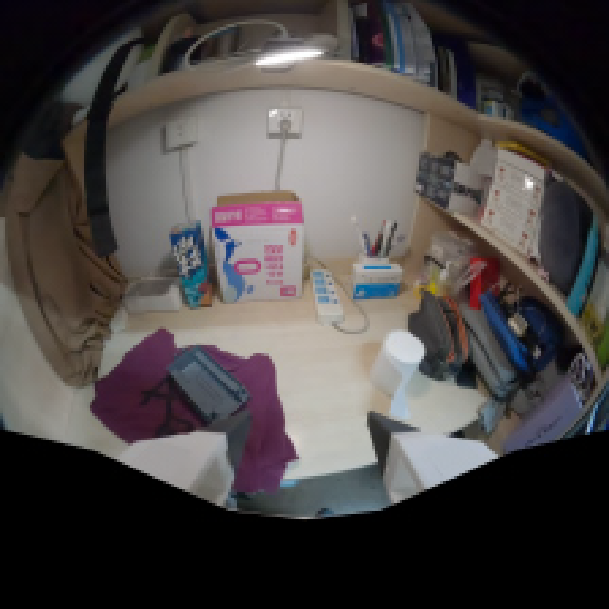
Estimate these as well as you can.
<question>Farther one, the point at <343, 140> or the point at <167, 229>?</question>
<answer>From the camera's viewpoint, the farther of the point at <343, 140> and the point at <167, 229> is the point at <167, 229>.</answer>
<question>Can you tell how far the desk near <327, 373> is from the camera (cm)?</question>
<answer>In this image, the depth of the desk near <327, 373> is roughly 48.1 centimeters.</answer>
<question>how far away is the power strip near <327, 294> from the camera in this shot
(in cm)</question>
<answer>The power strip near <327, 294> lies at roughly 63.9 centimeters from the camera.</answer>
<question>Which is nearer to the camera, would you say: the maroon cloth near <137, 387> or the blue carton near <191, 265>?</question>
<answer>The nearer to the camera, of the maroon cloth near <137, 387> and the blue carton near <191, 265>, is the maroon cloth.</answer>
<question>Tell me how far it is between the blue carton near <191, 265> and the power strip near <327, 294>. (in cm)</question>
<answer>The vector from the blue carton near <191, 265> to the power strip near <327, 294> has a length of 36.4 centimeters.</answer>
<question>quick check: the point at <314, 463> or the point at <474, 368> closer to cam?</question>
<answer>The point at <314, 463> and the point at <474, 368> differ in depth, and the closer of them is the point at <314, 463>.</answer>
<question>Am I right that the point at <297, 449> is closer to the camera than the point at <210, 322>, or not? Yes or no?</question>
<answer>Yes</answer>
